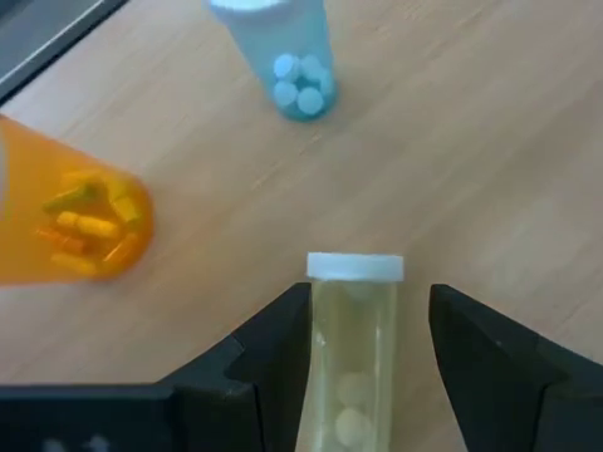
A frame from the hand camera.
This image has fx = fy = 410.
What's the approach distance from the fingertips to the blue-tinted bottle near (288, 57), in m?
0.015 m along the approach axis.

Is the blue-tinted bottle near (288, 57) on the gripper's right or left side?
Pretty sure it's left.

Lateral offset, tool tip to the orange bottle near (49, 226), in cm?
8.0 cm to the left to line up with the orange bottle near (49, 226).

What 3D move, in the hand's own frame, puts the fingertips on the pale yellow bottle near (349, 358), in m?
The TCP reaches the pale yellow bottle near (349, 358) after a tool-frame translation of 0.006 m to the left, 0.024 m down and 0.006 m forward.

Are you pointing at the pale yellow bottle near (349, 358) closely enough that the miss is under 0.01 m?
no

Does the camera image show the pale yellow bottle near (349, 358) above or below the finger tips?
The pale yellow bottle near (349, 358) appears below the finger tips in the camera image.

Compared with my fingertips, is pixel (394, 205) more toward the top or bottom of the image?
Pixel (394, 205) is nearer the top of the image than the fingertips.

